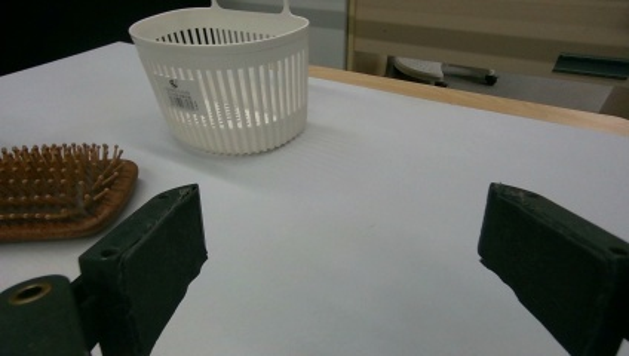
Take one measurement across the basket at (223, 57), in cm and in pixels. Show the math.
Real size ≈ 13.3 cm
Opposite edges: (149, 77), (306, 77)
Size in pixels = 306 − 149 = 157 px
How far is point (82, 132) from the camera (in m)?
0.34
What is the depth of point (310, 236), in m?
0.22
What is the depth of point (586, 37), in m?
1.06
